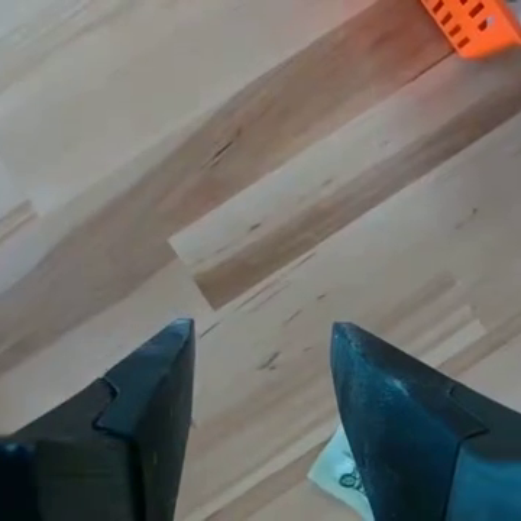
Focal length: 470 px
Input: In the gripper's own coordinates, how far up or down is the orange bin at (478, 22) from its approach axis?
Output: It's 8.6 cm up.
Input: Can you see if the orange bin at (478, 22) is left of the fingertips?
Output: No
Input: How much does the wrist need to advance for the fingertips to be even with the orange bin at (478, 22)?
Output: The orange bin at (478, 22) is 13.3 cm ahead.
